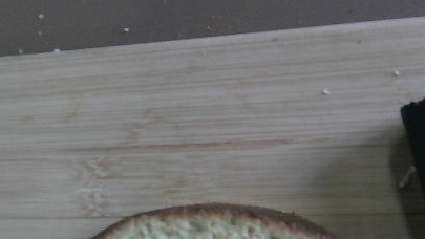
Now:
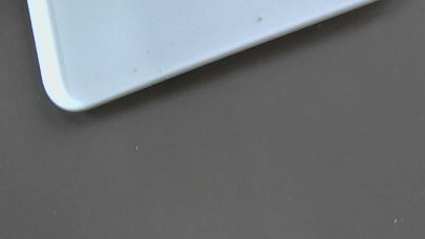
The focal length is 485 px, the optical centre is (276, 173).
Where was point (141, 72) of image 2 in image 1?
out of view
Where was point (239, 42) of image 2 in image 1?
out of view
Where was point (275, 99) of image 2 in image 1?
out of view
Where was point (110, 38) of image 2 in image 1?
out of view
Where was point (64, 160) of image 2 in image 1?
out of view
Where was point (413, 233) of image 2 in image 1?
out of view
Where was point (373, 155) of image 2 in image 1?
out of view
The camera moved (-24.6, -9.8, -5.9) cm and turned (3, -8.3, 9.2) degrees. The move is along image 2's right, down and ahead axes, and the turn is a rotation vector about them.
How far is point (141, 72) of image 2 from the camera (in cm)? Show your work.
Same point in image 1: out of view, so can't triangulate
Depth ≈ 37.7 cm
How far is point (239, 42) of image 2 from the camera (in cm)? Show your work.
Same point in image 1: out of view, so can't triangulate
Depth ≈ 34.5 cm
